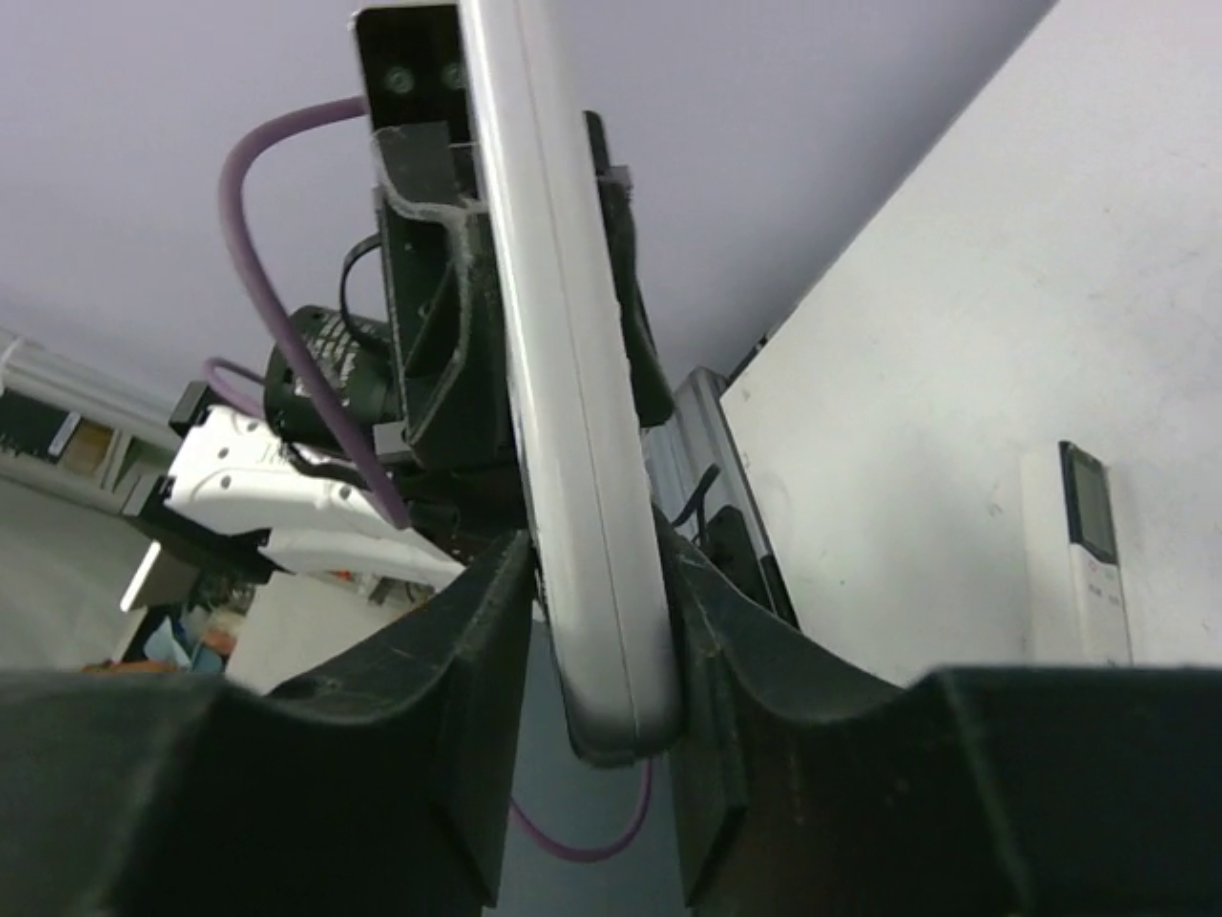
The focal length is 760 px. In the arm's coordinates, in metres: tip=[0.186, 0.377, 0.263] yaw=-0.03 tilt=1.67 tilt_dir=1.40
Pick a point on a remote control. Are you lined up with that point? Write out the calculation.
Remote control: at (569, 421)
Where the gripper would land if it went straight down: right of the image
Error right in the image ≈ 0.037 m, ignoring height (the point only appears left of the landing spot because of the viewpoint)
Error up in the image ≈ -0.018 m
Image right, in the arm's axes = (cos(yaw), sin(yaw)) = (cos(-0.03), sin(-0.03)) = (1.000, -0.030)
Image up, in the arm's axes = (-sin(yaw), cos(yaw)) = (0.030, 1.000)
Move = error right × image right + error up × image up = 0.037 × (1.000, -0.030) + (-0.018) × (0.030, 1.000) = (0.036, -0.019) m
Goal = tip + move = (0.186, 0.377) + (0.036, -0.019) = (0.222, 0.358) m
Length of the move = √(0.036² + (-0.019)²) = 0.041 m
Lined up (within 0.02 m)? 0.041 ≥ 0.02, so no
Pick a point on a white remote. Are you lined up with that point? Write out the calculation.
White remote: at (1085, 554)
Where the gripper would land if it went straight down: right of the image
Error right in the image ≈ 0.017 m, ignoring height (the point only appears left of the landing spot because of the viewpoint)
Error up in the image ≈ 0.105 m
Image right, in the arm's axes = (cos(yaw), sin(yaw)) = (cos(-0.03), sin(-0.03)) = (1.000, -0.030)
Image up, in the arm's axes = (-sin(yaw), cos(yaw)) = (0.030, 1.000)
Move = error right × image right + error up × image up = 0.017 × (1.000, -0.030) + 0.105 × (0.030, 1.000) = (0.020, 0.104) m
Goal = tip + move = (0.186, 0.377) + (0.020, 0.104) = (0.206, 0.481) m
Length of the move = √(0.020² + 0.104²) = 0.106 m
Lined up (within 0.02 m)? 0.106 ≥ 0.02, so no
